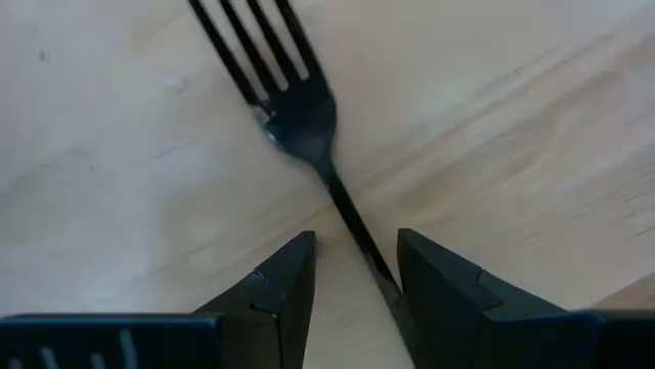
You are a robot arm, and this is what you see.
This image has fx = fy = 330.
**Question:** What's the distance from my viewpoint to the black fork seen at (297, 103) (cm)? Answer in a sentence.
**Answer:** It's 10 cm away.

**Question:** How far back from the lens is the spot at pixel (189, 126) (cm)? Tell me briefly.
**Answer:** Estimated at 10 cm.

**Question:** I want to know how far the spot at pixel (403, 127) is from the camera. In cm, please. Tell me briefly.
**Answer:** 10 cm from the camera.

**Question:** What's the depth to the spot at pixel (287, 247) (cm)? Tell me briefly.
**Answer:** 9 cm from the camera.

